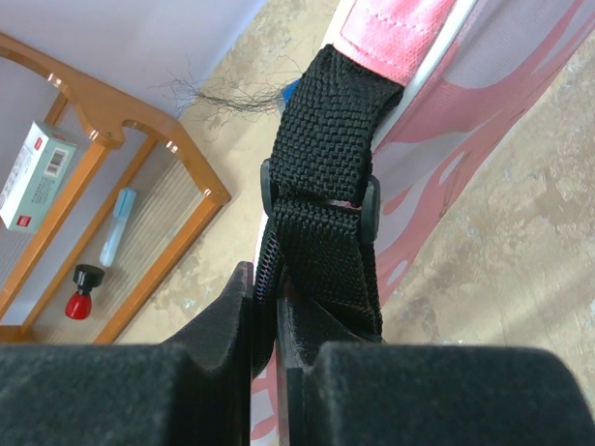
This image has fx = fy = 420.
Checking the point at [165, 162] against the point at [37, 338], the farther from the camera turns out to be the point at [37, 338].
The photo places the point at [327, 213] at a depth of 3.7 inches.
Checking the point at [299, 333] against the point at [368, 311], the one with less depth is the point at [299, 333].
